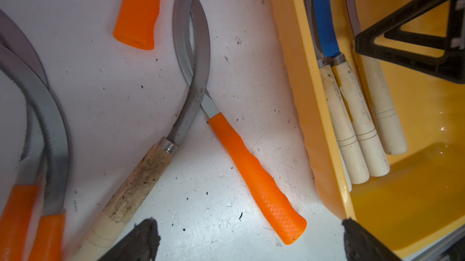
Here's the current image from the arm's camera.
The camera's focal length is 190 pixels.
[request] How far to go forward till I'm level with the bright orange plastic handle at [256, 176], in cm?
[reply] 8.5 cm.
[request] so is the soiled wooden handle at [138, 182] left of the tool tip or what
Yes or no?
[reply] Yes.
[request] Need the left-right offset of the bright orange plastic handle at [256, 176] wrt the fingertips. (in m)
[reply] Right: 0.011 m.
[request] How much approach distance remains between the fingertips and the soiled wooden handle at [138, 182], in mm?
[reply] 58 mm.
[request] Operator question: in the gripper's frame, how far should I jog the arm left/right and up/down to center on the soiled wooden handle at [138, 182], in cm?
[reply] Left: 8.9 cm, down: 2.5 cm.
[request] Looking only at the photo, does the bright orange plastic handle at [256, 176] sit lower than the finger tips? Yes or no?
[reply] No.
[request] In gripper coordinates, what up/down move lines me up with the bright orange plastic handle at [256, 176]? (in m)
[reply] Down: 0.042 m.
